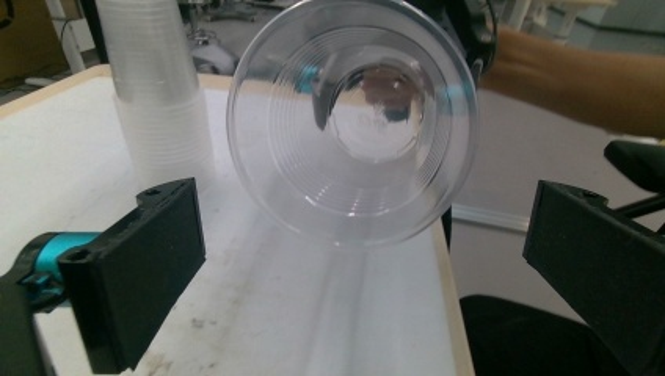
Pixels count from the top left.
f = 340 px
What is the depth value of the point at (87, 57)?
About 197.3cm.
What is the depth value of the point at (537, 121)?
About 210.3cm.
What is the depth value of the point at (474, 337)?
About 34.8cm.
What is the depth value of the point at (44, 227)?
About 27.4cm.
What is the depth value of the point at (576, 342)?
About 34.5cm.
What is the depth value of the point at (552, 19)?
About 299.6cm.
